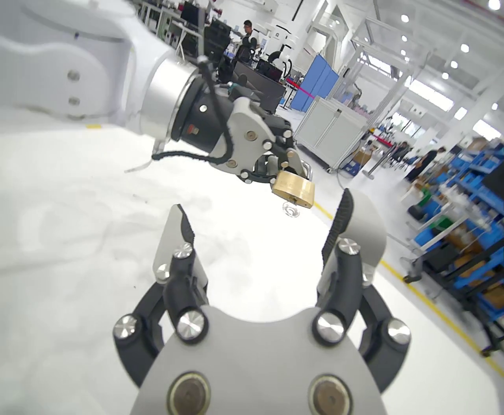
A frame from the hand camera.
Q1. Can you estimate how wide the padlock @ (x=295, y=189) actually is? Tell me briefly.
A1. Approximately 0.029 metres.

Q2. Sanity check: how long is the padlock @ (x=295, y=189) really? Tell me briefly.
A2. Roughly 0.045 metres at its longest.

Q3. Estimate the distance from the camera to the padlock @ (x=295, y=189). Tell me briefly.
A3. Close to 0.197 metres.

